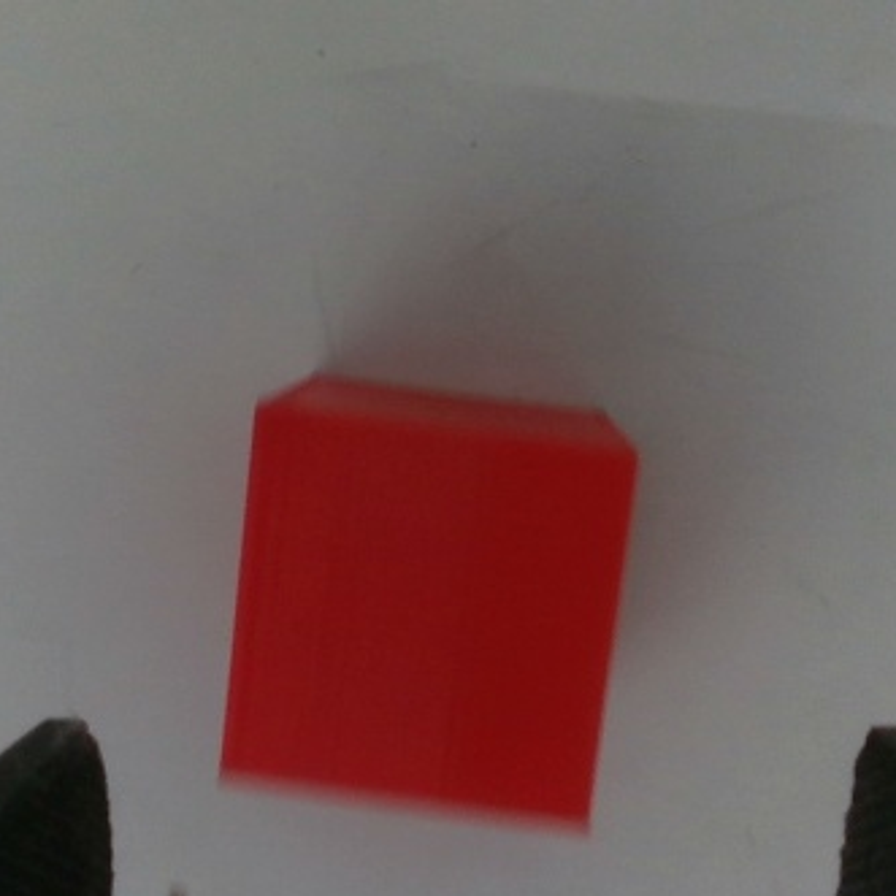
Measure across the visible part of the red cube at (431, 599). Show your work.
True size: about 5.1 cm
Edges: (238, 572), (616, 625)
Size in pixels = sqrt((616 - 238)^2 + (625 - 572)^2) = 382 px
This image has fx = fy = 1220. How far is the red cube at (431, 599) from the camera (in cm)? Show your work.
Depth = focal length * true size / size in pixels = 1220 * 5.1 / 382 = 16.3 cm
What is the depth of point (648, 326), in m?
0.201
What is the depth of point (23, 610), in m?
0.214
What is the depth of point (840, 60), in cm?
19.4
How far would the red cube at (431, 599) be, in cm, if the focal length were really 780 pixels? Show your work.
Depth = focal length * true size / size in pixels = 780 * 5.1 / 382 = 10.4 cm
